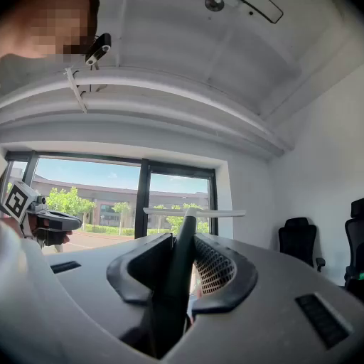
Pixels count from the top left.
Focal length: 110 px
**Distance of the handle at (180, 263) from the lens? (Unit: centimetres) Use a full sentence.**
Relative to the camera, the handle at (180, 263) sits at a depth of 8cm.

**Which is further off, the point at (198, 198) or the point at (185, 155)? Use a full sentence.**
Looking at the point at (198, 198) and the point at (185, 155), the one further back is the point at (198, 198).

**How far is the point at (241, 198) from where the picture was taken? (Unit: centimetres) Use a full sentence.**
The depth of the point at (241, 198) is 117cm.

